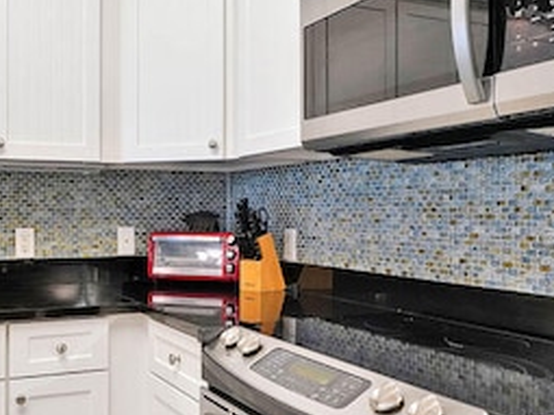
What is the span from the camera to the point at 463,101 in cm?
134

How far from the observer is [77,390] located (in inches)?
79.7

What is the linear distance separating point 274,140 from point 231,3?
1.81ft

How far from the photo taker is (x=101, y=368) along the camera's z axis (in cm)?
207

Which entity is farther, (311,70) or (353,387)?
(311,70)

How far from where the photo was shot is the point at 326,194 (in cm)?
243

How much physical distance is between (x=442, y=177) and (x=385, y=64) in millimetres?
529

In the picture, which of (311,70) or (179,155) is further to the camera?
(179,155)

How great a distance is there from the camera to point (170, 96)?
7.94ft

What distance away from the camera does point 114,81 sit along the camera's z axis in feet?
8.08

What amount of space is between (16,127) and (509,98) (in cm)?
163

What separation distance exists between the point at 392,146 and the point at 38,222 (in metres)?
1.48

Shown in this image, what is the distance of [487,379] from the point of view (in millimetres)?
1272

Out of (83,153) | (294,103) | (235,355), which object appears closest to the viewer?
(235,355)

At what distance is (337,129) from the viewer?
1699 millimetres

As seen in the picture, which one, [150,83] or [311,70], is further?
[150,83]

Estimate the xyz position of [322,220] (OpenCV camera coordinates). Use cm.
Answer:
(15, 5, 245)

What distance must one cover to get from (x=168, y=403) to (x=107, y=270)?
891 mm

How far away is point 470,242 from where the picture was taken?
188 centimetres

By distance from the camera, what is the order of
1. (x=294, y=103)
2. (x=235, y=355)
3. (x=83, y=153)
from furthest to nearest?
(x=83, y=153)
(x=294, y=103)
(x=235, y=355)

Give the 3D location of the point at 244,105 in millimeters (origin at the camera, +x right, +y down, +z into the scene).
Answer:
(-116, -331, 2294)

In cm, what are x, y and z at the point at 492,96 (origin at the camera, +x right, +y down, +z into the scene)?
(37, -19, 128)

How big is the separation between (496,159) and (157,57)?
1.21 m
